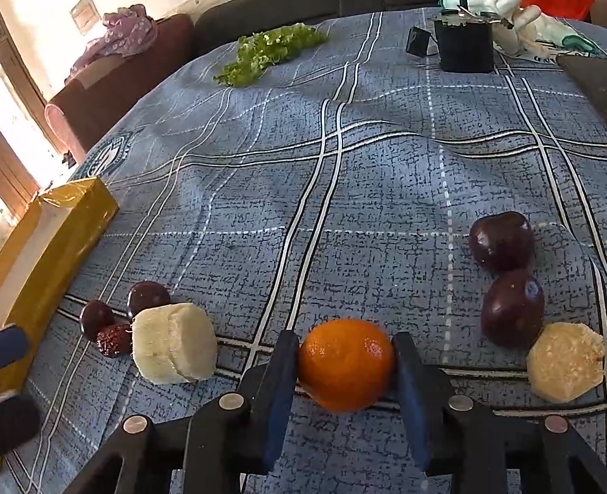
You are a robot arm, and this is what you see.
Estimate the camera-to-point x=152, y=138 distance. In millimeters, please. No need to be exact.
Approximately 362 millimetres.

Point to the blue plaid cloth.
x=389, y=165

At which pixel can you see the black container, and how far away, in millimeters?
x=466, y=43, 224 millimetres

